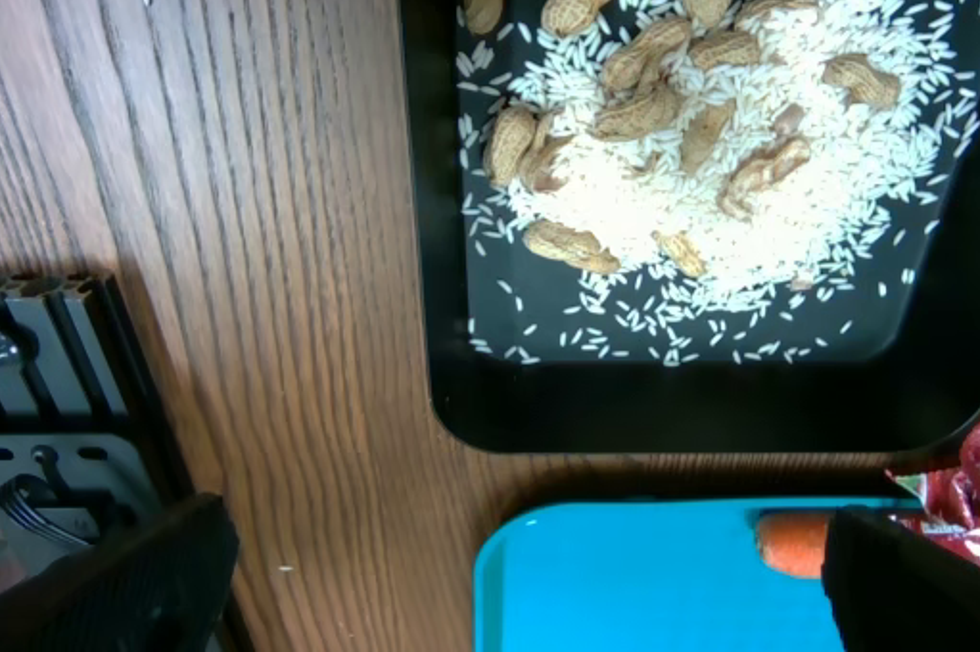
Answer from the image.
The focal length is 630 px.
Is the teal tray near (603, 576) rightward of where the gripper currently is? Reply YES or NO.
YES

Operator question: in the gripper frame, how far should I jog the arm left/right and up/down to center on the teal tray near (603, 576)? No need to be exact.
right 4 cm, down 18 cm

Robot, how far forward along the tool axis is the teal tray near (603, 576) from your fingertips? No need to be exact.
15 cm

